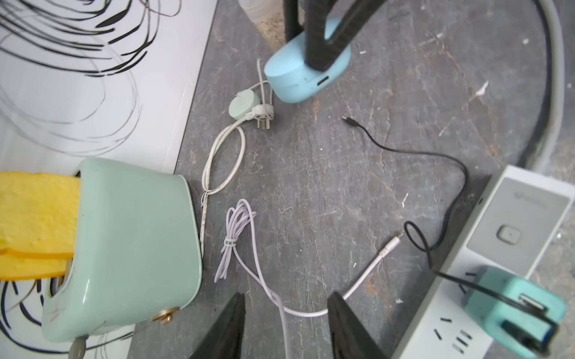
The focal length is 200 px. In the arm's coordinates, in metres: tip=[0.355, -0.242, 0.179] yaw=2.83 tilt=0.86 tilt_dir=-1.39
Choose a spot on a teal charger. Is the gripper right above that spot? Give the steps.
Teal charger: pixel (513, 307)
Going straight down, the gripper lands at: (356, 261)
Error right in the picture ≈ 0.105 m
Error up in the picture ≈ -0.014 m
Picture right, in the arm's axes = (cos(yaw), sin(yaw)) = (cos(2.83), sin(2.83)) = (-0.952, 0.307)
Picture up, in the arm's axes = (-sin(yaw), cos(yaw)) = (-0.307, -0.952)
Move = error right * picture right + error up * picture up = 0.105 * (-0.952, 0.307) + (-0.014) * (-0.307, -0.952) = (-0.096, 0.046) m
Target = tip + move = (0.355, -0.242) + (-0.096, 0.046) = (0.259, -0.196) m
Distance to move = sqrt((-0.096)^2 + 0.046^2) = 0.106 m
Lined up (within 0.02 m)? 0.106 >= 0.02, so no
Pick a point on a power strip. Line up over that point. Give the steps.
Power strip: pixel (498, 217)
Going straight down, the gripper lands at: (356, 261)
Error right in the picture ≈ 0.124 m
Error up in the picture ≈ 0.040 m
Picture right, in the arm's axes = (cos(yaw), sin(yaw)) = (cos(2.83), sin(2.83)) = (-0.952, 0.307)
Picture up, in the arm's axes = (-sin(yaw), cos(yaw)) = (-0.307, -0.952)
Move = error right * picture right + error up * picture up = 0.124 * (-0.952, 0.307) + 0.040 * (-0.307, -0.952) = (-0.130, 0.000) m
Target = tip + move = (0.355, -0.242) + (-0.130, 0.000) = (0.225, -0.242) m
Distance to move = sqrt((-0.130)^2 + 0.000^2) = 0.130 m
Lined up before the move (within 0.02 m)? 0.130 >= 0.02, so no
